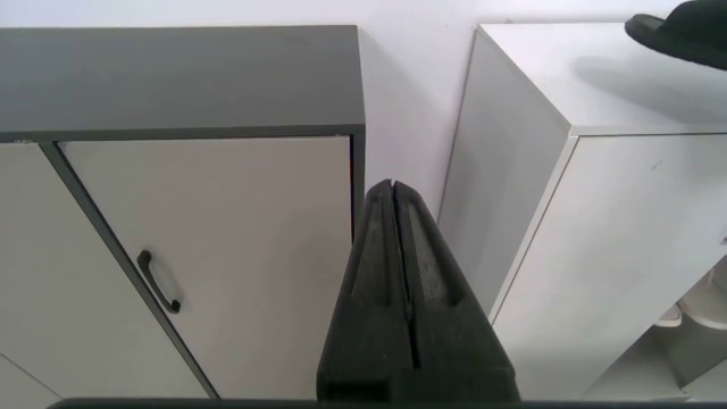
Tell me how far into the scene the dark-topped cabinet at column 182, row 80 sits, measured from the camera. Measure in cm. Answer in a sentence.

The depth of the dark-topped cabinet at column 182, row 80 is 40.9 cm.

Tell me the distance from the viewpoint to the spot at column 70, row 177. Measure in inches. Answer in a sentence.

In camera coordinates, the spot at column 70, row 177 has a depth of 13.7 in.

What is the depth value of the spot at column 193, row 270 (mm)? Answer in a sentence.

The spot at column 193, row 270 is at a depth of 444 mm.

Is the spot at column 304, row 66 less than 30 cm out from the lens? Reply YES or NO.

NO

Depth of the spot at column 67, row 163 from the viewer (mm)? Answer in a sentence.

The camera is separated from the spot at column 67, row 163 by 343 mm.

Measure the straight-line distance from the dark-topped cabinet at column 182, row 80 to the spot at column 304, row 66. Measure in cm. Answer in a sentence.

The segment joining the dark-topped cabinet at column 182, row 80 and the spot at column 304, row 66 has a length of 13.8 cm.

